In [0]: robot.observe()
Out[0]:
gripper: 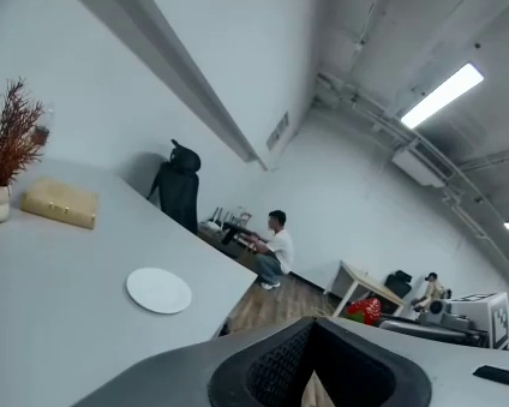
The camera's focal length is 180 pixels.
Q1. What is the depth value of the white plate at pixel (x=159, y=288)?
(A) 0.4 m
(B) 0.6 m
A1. (A)

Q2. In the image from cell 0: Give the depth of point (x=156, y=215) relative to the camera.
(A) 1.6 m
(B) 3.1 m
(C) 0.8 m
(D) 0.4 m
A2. (C)

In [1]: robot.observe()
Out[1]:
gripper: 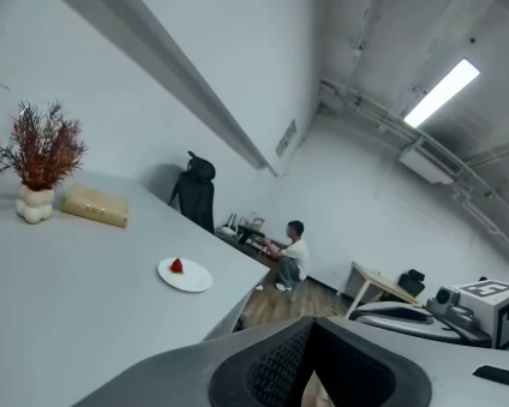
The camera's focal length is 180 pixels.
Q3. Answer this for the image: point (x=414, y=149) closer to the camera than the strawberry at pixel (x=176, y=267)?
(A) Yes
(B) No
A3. (B)

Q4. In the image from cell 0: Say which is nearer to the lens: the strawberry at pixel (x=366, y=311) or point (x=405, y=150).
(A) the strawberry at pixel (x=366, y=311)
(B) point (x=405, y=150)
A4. (A)

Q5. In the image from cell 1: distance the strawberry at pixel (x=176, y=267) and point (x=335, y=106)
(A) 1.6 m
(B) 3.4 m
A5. (B)

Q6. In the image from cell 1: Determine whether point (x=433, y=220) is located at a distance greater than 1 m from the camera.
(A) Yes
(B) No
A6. (A)

